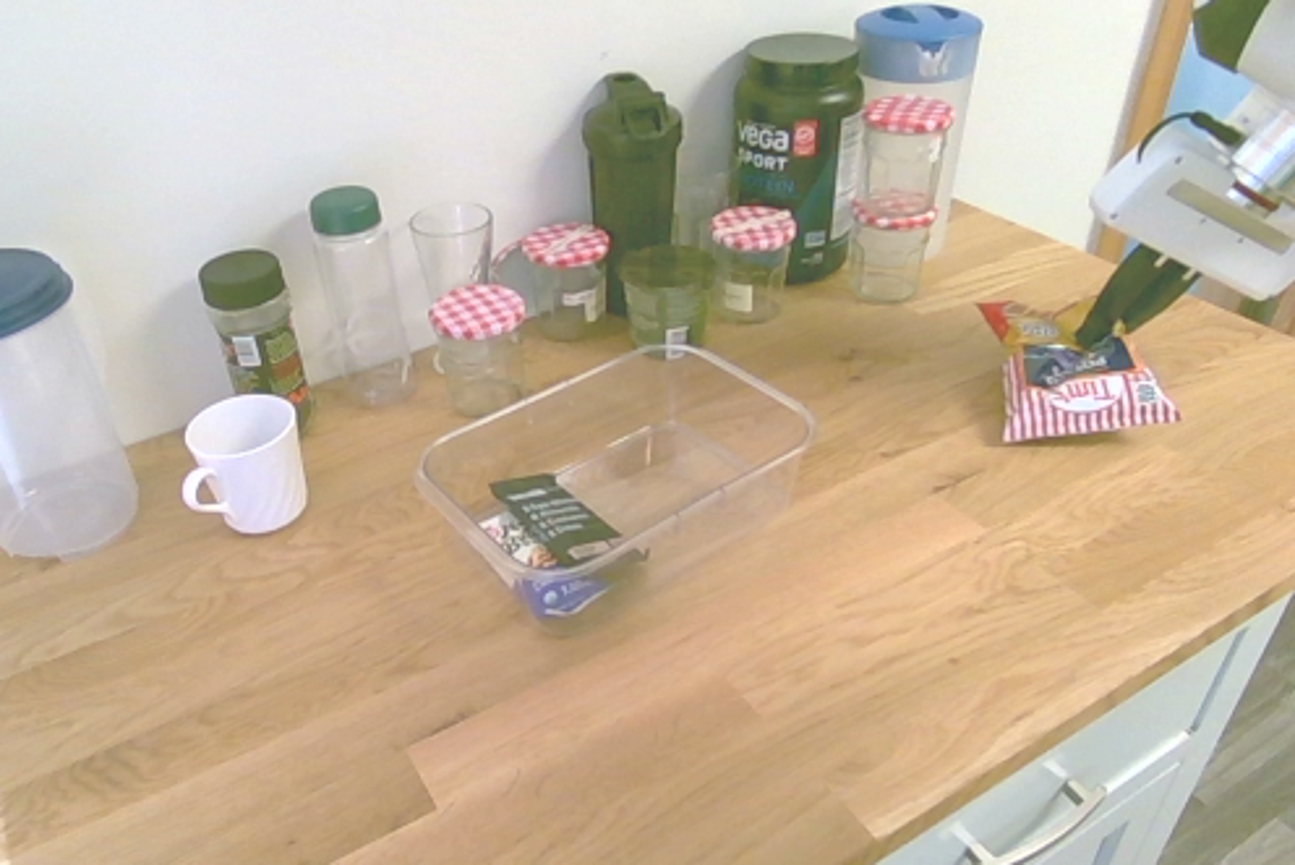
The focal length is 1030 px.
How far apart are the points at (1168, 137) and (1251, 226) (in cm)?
11.4
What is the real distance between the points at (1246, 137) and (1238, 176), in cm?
2.8
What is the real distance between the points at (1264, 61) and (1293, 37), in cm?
2.2
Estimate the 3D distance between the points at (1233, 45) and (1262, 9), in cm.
3.1
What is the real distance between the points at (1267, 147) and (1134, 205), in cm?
9.0
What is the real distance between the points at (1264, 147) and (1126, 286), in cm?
13.4
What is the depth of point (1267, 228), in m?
0.798
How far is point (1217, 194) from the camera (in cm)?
77.4
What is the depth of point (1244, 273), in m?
0.820
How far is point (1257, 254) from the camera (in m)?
0.810
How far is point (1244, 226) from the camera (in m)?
0.793
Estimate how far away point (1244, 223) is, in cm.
79.3
